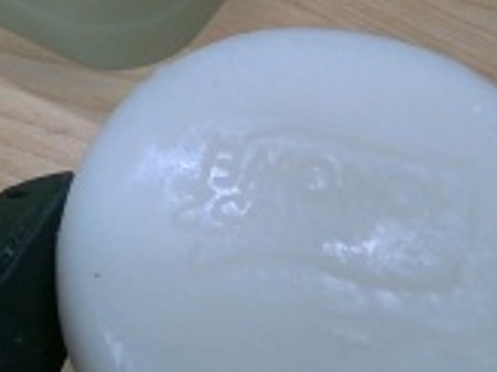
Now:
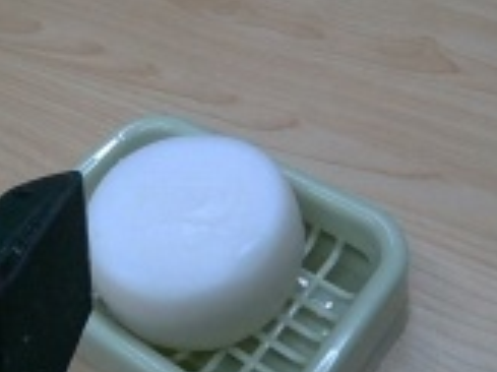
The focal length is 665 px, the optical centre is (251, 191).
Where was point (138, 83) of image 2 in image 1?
out of view
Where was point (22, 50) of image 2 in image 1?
out of view
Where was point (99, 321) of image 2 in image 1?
out of view
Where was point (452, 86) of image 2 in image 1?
out of view
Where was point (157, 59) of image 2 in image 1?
out of view
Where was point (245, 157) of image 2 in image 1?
out of view
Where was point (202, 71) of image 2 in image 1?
out of view
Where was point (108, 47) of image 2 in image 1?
out of view
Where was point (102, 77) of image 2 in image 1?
out of view
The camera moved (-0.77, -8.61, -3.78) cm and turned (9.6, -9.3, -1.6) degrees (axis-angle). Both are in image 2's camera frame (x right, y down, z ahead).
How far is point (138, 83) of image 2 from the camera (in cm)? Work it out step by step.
Match in image 1: out of view, so can't triangulate
Depth by eye ≈ 32.1 cm
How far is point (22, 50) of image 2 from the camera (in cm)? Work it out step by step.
Match in image 1: out of view, so can't triangulate
Depth by eye ≈ 35.3 cm
